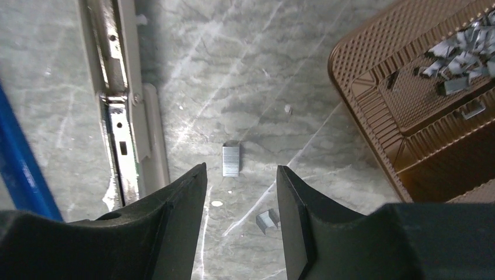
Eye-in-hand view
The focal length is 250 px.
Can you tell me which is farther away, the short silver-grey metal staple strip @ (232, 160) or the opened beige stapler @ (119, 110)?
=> the short silver-grey metal staple strip
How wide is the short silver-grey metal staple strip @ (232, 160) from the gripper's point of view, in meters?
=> ~0.014 meters
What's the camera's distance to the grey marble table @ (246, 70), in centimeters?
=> ~17.1 centimeters
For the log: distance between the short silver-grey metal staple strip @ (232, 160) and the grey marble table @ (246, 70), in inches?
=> ~2.7 inches
